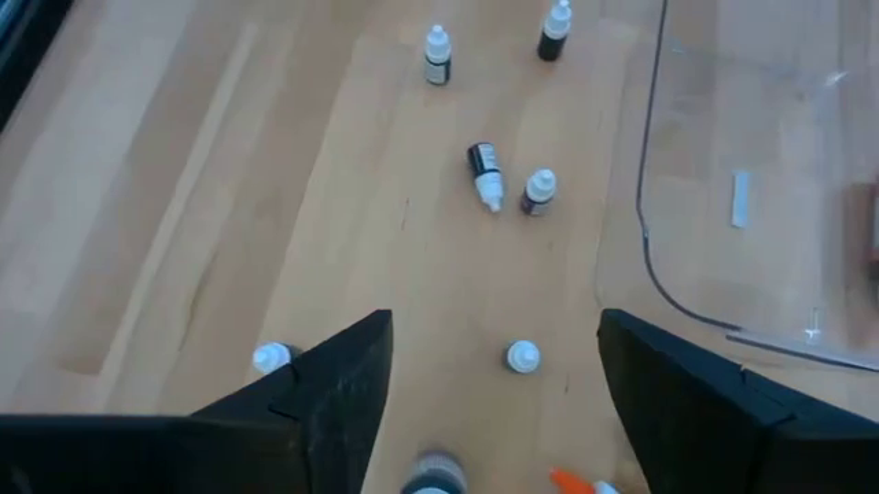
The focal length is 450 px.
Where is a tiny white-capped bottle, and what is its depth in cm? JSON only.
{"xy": [437, 45], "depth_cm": 30.8}
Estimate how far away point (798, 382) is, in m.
0.280
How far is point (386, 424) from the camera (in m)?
0.274
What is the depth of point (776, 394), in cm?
6.3
